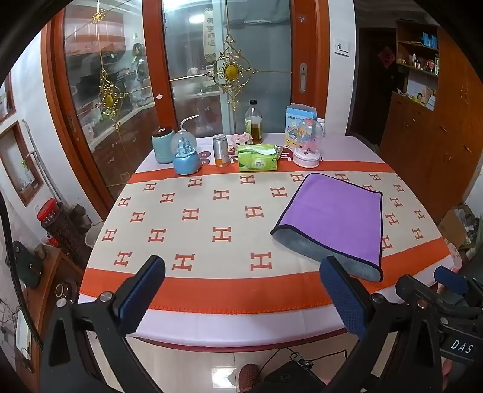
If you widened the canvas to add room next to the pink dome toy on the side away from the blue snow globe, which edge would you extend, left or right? Right.
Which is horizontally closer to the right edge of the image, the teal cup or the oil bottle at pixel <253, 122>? The oil bottle.
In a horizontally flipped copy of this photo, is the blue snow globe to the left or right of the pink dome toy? Right.
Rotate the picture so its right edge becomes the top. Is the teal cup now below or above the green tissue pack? Below.
